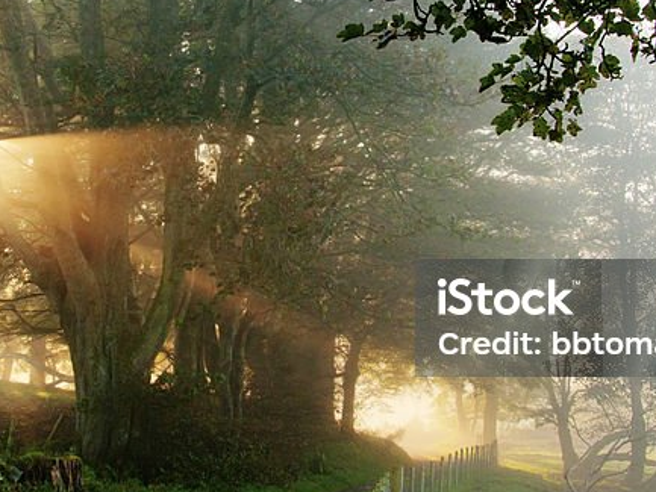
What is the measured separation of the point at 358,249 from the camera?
83.7 ft

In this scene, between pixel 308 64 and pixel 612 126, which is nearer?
pixel 308 64

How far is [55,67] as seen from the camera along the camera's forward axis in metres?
18.7

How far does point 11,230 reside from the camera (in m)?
20.1

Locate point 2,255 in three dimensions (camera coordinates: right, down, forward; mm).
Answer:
(-8256, 225, 21024)

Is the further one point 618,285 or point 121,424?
point 618,285

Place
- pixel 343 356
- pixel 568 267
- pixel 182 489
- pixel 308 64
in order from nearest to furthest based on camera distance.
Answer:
1. pixel 308 64
2. pixel 182 489
3. pixel 568 267
4. pixel 343 356

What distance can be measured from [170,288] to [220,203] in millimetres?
2952

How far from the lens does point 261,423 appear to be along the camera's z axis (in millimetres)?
30194

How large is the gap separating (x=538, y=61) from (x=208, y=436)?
2120 cm

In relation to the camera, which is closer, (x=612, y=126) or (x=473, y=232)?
(x=473, y=232)

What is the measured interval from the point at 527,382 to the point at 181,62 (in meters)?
31.5

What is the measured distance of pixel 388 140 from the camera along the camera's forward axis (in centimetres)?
1909

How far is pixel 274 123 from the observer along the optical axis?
18.2 metres

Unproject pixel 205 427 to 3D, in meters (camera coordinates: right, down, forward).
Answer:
(-3.58, 5.16, 24.93)

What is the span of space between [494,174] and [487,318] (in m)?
5.56

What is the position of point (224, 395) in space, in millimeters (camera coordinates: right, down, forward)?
(-3561, 5031, 29411)

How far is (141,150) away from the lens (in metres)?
17.5

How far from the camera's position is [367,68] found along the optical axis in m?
17.6

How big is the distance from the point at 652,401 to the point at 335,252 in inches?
791

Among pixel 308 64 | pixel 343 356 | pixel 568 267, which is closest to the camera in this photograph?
pixel 308 64

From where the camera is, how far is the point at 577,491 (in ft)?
126

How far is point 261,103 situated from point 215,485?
974 centimetres
